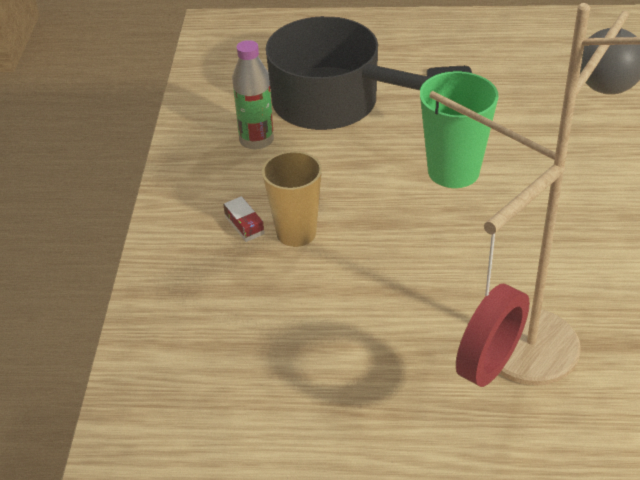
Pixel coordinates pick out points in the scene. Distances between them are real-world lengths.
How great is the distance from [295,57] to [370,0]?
2038mm

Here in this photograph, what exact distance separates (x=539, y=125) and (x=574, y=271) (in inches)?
12.14

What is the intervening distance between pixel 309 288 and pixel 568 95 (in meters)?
0.468

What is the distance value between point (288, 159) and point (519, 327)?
0.420m

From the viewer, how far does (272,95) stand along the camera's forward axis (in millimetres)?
1579

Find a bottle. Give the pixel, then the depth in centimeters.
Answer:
(252, 98), 146.5 centimeters

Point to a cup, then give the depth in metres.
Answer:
(293,202), 1.307 metres

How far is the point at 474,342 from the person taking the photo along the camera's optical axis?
100.3 centimetres

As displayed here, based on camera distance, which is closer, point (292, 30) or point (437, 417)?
point (437, 417)

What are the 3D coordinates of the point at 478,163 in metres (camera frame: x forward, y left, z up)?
(1.162, -0.179, 0.086)

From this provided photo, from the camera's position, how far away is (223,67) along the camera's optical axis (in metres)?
1.688

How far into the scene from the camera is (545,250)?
1110 millimetres

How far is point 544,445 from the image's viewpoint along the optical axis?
1.129 m

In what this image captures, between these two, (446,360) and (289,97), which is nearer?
(446,360)

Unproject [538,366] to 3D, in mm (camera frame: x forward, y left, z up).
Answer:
(1192, -253, -146)

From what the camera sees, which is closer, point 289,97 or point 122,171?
point 289,97

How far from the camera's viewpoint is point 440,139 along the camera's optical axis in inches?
44.38

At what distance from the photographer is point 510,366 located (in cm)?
119.4

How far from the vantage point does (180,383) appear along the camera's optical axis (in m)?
1.211
